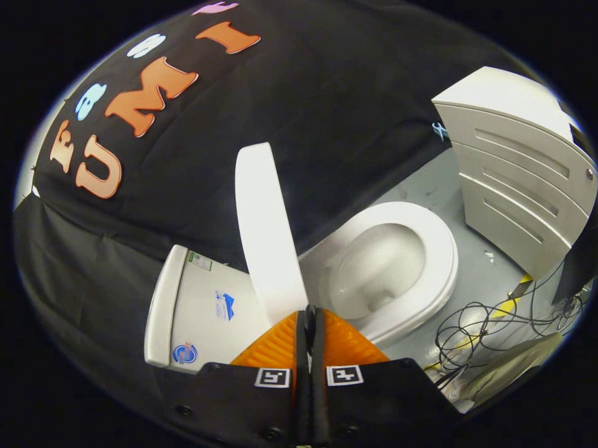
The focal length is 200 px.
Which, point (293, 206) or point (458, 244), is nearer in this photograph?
point (458, 244)

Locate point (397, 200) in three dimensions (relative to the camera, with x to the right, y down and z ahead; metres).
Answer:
(0.496, -0.145, 0.949)

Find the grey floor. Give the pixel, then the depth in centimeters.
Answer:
[434,180], 84.3 centimeters

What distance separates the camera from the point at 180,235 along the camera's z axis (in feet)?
3.217

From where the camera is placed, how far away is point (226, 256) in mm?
1158

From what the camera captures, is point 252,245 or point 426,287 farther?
point 426,287

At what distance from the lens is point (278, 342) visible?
0.314 feet

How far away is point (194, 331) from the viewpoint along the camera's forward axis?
32.1 cm

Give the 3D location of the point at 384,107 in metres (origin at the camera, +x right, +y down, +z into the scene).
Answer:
(0.398, -0.648, 0.764)

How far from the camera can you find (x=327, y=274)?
1.717 feet

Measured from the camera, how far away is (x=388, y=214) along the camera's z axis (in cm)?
48.5

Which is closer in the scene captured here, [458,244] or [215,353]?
[215,353]

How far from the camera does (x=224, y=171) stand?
830 millimetres

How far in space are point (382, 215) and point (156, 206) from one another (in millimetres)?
986

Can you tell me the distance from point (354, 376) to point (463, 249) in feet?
2.630

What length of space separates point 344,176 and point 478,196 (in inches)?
26.15

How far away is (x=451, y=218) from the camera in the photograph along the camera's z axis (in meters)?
0.687

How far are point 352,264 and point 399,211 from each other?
20.7 cm
